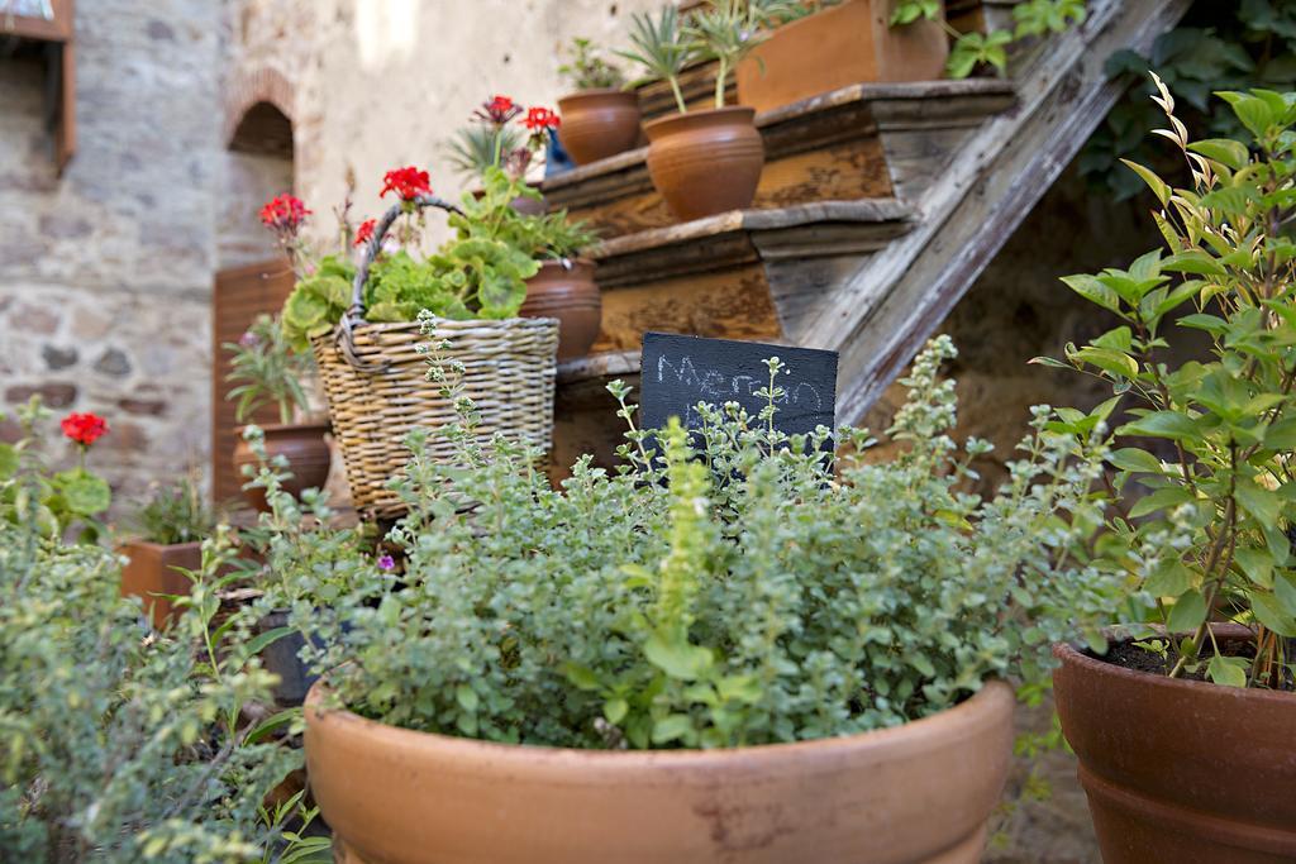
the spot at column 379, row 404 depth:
2.68 metres.
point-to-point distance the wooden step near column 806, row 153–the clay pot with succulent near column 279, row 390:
1.38 metres.
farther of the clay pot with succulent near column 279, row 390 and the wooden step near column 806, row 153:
The clay pot with succulent.
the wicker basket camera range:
2.67 metres.
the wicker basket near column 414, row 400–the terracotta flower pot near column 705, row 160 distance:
0.65 metres.
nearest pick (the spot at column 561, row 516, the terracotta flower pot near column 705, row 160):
The spot at column 561, row 516.
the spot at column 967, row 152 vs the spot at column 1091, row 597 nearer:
The spot at column 1091, row 597.
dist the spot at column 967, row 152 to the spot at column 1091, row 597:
1.31 metres.
